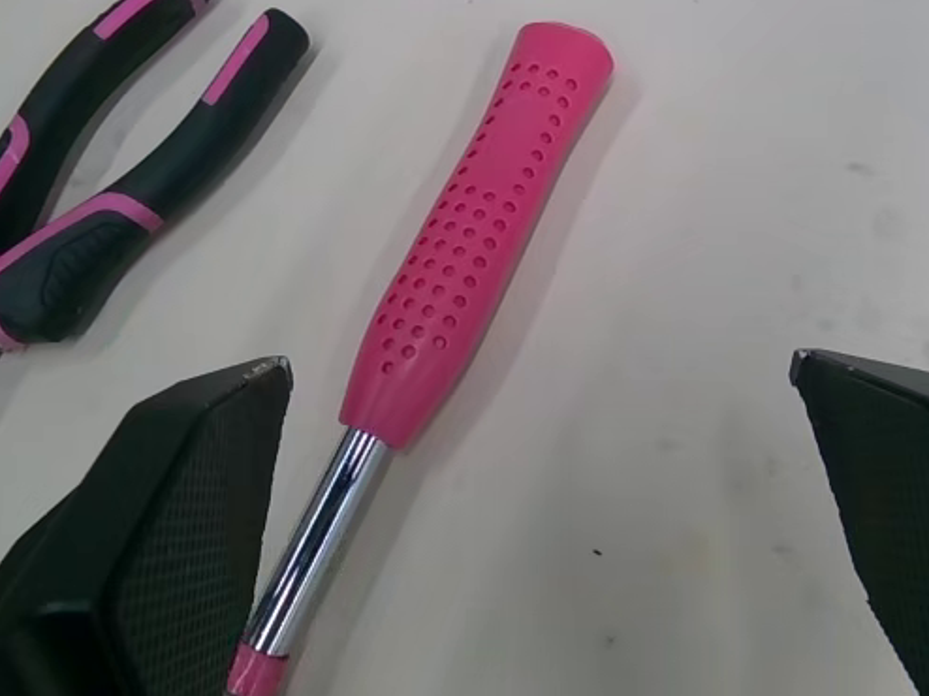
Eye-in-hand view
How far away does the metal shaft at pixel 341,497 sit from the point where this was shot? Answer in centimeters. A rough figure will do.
14 cm.
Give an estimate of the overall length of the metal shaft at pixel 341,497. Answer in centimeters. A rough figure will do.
4 cm.
